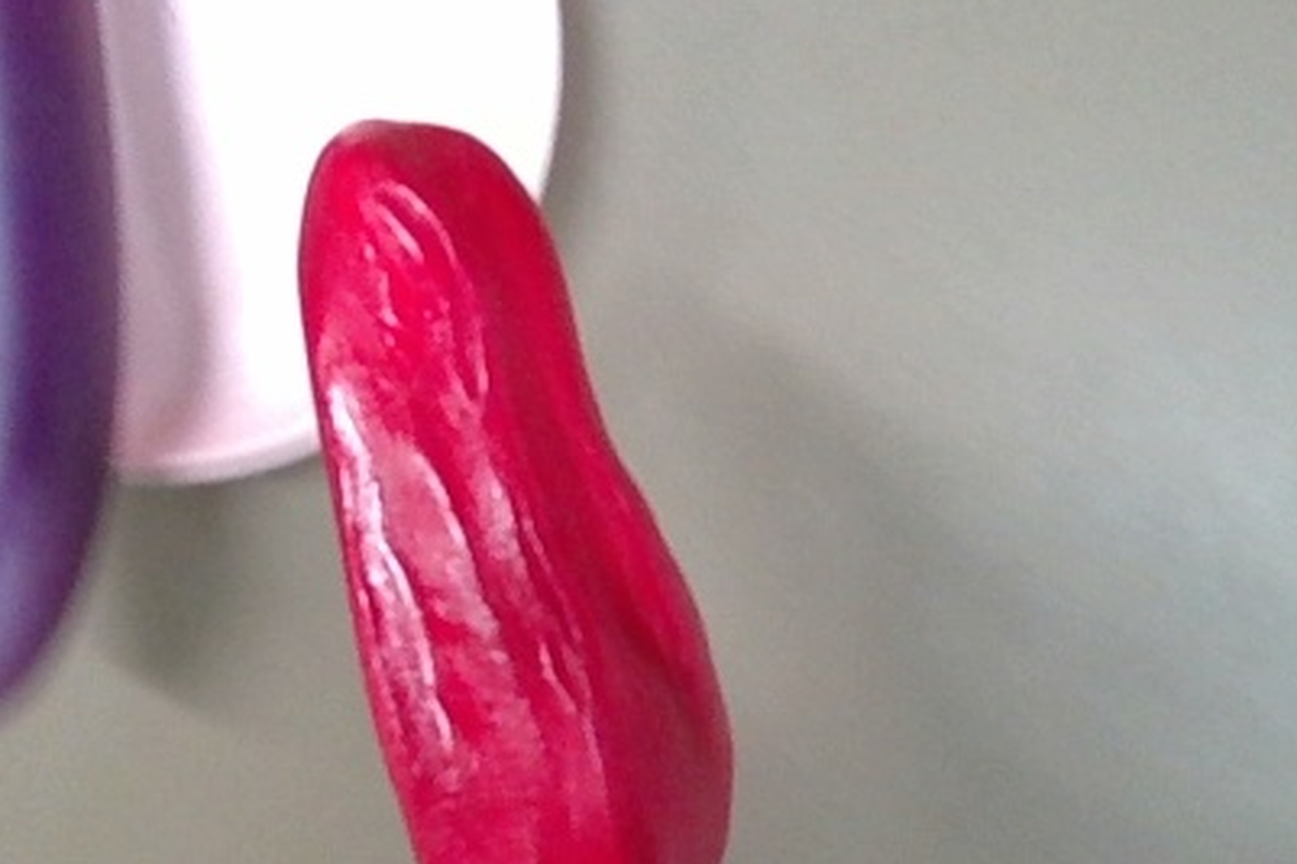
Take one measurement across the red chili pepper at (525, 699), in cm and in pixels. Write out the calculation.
Actual size ≈ 3.4 cm
Opposite edges: (376, 727), (710, 666)
Size in pixels = √((710 - 376)² + (727 - 666)²) = 340 px
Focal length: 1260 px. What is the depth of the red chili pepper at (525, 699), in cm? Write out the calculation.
Depth = focal length · actual size / size in pixels = 1260 · 3.4 / 340 = 12.6 cm
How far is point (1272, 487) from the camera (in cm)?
32.3
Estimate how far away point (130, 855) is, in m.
0.35
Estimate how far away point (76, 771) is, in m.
0.34
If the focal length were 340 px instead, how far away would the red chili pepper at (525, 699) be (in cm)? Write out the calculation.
Depth = focal length · actual size / size in pixels = 340 · 3.4 / 340 = 3.4 cm
